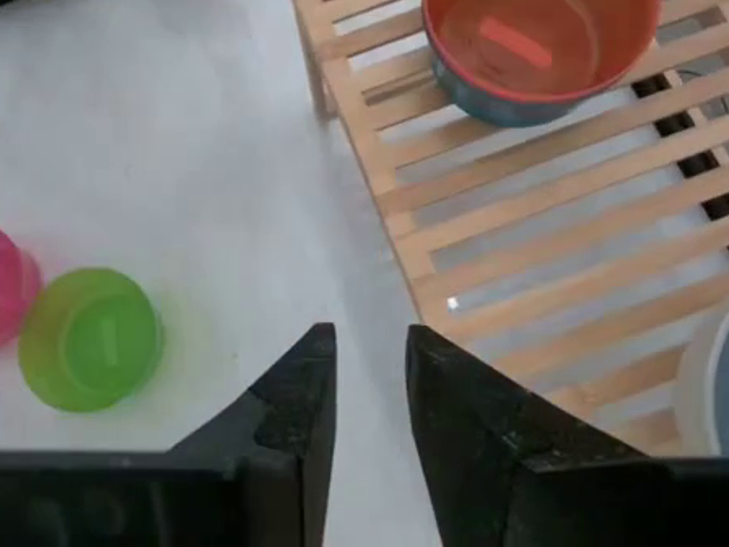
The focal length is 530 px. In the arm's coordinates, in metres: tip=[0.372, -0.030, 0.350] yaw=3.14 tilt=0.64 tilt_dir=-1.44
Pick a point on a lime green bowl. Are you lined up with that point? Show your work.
Lime green bowl: at (91, 334)
Going straight down, the gripper lands at: (375, 390)
Offset right in the image: about -0.252 m
Offset up in the image: about 0.047 m
Image right, in the arm's axes = (cos(yaw), sin(yaw)) = (cos(3.14), sin(3.14)) = (-1.000, 0.002)
Image up, in the arm's axes = (-sin(yaw), cos(yaw)) = (-0.002, -1.000)
Move = offset right * image right + offset up * image up = -0.252 * (-1.000, 0.002) + 0.047 * (-0.002, -1.000) = (0.252, -0.048) m
Target = tip + move = (0.372, -0.030) + (0.252, -0.048) = (0.624, -0.078) m
Length of the move = sqrt(0.252^2 + (-0.048)^2) = 0.257 m
Lined up (within 0.02 m)? 0.257 >= 0.02, so no
